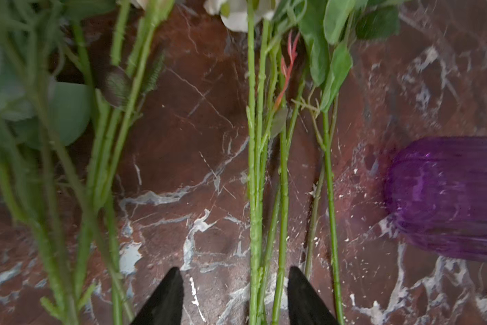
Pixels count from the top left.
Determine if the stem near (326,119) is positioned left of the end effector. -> No
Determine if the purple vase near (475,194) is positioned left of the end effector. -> No
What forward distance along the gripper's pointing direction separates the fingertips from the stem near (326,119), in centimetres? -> 12.7 centimetres
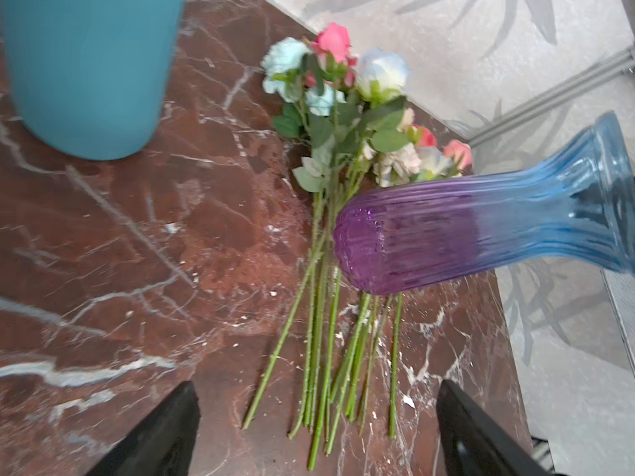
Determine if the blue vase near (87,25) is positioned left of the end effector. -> Yes
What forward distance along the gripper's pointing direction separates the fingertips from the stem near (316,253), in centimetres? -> 25.3 centimetres
